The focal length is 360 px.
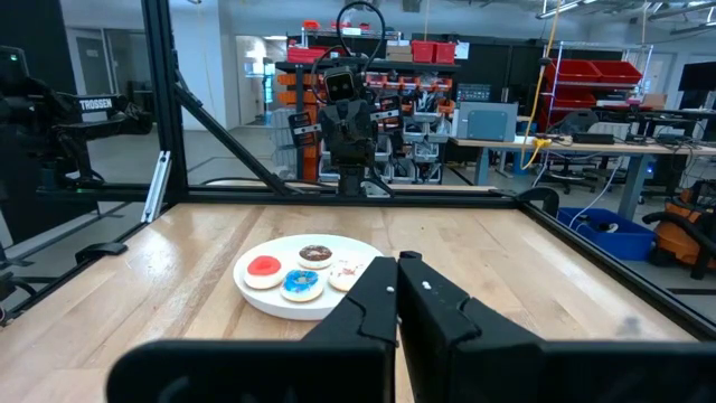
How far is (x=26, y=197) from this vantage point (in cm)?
228.2

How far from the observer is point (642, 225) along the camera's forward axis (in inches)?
101.93

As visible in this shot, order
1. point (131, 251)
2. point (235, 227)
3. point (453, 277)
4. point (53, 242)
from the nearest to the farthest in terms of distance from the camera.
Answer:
point (453, 277) < point (131, 251) < point (235, 227) < point (53, 242)

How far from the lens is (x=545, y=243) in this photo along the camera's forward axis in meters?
0.60

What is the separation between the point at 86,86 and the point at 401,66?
168.63 inches

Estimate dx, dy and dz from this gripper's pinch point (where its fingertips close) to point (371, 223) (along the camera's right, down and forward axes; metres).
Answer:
(0.010, 0.018, 0.563)

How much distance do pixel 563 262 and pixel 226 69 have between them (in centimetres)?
496.6

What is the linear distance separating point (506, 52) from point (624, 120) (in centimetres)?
156.0

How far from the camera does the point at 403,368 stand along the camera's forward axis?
32.9 cm

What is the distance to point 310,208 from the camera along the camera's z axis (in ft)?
2.42

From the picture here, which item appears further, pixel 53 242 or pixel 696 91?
pixel 696 91

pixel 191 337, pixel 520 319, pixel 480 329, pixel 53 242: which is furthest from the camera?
pixel 53 242

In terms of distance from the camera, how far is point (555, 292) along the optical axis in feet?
1.51

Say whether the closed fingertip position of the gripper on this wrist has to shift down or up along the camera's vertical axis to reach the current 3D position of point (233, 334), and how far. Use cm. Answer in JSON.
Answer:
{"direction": "down", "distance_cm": 11.5}

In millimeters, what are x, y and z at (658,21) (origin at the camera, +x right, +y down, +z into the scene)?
(3657, -2233, 4402)

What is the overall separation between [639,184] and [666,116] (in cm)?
78.7

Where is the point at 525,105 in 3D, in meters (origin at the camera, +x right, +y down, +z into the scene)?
(1.670, -0.992, 3.654)

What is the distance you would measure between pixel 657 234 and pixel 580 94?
182.5 centimetres

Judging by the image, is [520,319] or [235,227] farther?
[235,227]

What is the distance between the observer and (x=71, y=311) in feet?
1.29

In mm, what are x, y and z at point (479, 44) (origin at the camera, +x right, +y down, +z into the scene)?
(1275, -1714, 3871)

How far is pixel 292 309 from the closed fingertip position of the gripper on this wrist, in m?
0.30

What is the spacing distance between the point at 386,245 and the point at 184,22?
204.17 inches

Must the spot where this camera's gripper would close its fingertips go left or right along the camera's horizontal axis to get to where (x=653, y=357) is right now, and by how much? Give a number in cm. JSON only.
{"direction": "right", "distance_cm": 1.7}

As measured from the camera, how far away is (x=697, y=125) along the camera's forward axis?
292.0 cm

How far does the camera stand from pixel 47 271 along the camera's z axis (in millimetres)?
2019

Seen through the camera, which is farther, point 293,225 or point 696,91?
point 696,91
